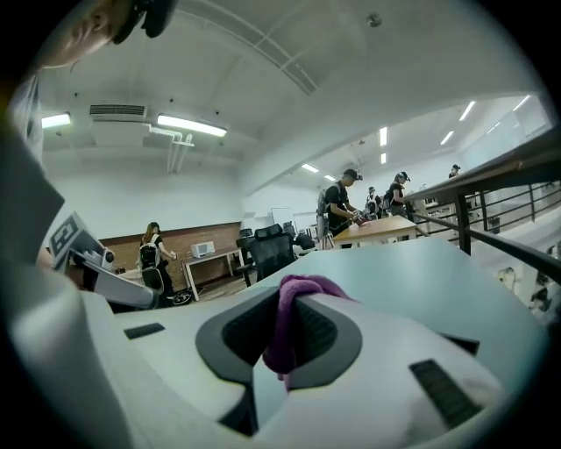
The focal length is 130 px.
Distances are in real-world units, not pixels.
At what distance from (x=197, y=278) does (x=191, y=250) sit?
0.670 meters

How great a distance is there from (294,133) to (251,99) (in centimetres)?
104.9

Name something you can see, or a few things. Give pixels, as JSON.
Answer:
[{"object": "cloth", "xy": [287, 324]}]

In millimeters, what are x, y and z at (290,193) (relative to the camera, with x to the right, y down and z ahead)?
(350, -1120, 5288)

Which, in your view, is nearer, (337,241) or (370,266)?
(370,266)

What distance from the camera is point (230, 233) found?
3.475m

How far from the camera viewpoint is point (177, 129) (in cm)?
187.1

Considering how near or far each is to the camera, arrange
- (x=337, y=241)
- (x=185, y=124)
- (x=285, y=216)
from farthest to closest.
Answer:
(x=285, y=216), (x=185, y=124), (x=337, y=241)

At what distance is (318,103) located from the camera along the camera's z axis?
186.3 centimetres

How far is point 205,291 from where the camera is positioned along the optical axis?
2351mm

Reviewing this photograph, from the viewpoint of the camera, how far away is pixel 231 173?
11.957 feet

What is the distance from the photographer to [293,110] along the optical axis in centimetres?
219.5

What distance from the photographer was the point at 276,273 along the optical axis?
641mm

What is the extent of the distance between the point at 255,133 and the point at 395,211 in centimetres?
341.5

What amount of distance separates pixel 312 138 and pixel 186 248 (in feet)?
11.507

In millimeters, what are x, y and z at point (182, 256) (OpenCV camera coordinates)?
(-2255, 810, 2548)

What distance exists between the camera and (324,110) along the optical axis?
183.3cm

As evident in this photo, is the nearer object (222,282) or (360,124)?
(360,124)
